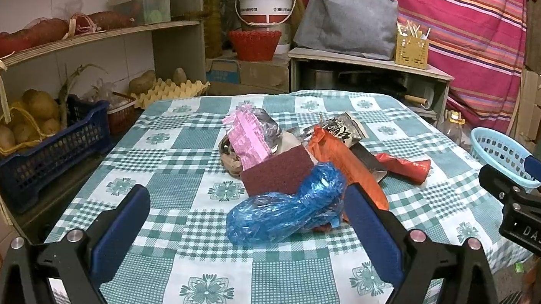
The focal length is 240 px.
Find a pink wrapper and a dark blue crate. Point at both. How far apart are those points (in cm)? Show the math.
Pink wrapper: pixel (248, 141), depth: about 31.8 cm
Dark blue crate: pixel (50, 152), depth: about 37.2 cm
Gap in the image plane: about 41.8 cm
Depth gap = 37.2 - 31.8 = 5.4 cm
Distance = sqrt(gap in the image plane^2 + depth gap^2) = sqrt(41.8^2 + 5.4^2) = 42.1 cm
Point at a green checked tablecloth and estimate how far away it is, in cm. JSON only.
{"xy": [207, 260], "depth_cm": 20.8}
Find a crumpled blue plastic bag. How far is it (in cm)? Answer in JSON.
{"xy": [284, 210], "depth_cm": 21.3}
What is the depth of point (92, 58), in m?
0.688
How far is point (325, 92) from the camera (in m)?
0.620
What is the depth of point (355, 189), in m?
0.098
